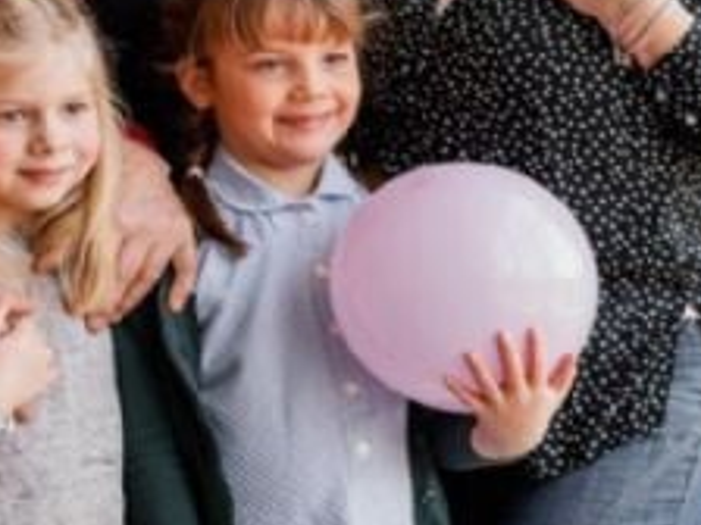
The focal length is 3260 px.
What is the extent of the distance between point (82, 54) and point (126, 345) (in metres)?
0.26

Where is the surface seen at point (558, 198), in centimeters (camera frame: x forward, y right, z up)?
(298, 19, 6)

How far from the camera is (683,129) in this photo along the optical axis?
9.85 ft

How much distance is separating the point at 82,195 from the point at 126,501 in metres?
0.27

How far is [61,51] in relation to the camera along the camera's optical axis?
112 inches

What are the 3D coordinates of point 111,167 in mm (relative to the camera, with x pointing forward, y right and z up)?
(2885, -209, 84)

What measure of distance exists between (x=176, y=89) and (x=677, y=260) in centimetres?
49

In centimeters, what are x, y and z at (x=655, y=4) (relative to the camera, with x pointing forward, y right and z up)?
(292, 27, 23)

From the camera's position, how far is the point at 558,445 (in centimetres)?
298

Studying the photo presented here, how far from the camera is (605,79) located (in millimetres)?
2987

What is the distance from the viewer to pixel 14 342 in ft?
9.14

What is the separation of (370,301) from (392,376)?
8 cm

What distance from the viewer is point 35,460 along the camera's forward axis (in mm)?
2850

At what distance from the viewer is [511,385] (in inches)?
112

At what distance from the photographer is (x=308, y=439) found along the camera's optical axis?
116 inches

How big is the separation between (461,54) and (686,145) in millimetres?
230

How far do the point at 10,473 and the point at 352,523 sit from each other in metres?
0.31

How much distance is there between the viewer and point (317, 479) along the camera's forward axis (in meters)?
2.94
